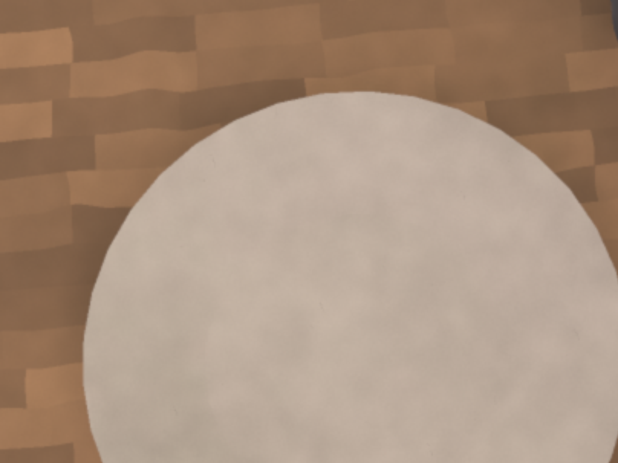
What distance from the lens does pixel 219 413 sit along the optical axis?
2.306 ft

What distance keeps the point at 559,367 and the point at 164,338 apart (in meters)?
0.155

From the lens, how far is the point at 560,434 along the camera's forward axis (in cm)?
67.8

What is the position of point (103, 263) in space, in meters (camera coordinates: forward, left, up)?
(0.703, 0.081, -0.013)

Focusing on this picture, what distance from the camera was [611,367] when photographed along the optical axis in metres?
0.676

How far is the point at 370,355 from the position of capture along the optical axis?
70.3 cm

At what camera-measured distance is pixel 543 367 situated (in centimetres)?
69.1

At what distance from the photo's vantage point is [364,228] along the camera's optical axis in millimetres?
717

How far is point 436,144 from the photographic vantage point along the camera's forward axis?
2.326 feet

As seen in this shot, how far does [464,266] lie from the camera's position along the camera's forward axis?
27.92 inches

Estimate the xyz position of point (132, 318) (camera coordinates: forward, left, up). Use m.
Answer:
(0.703, 0.070, -0.034)
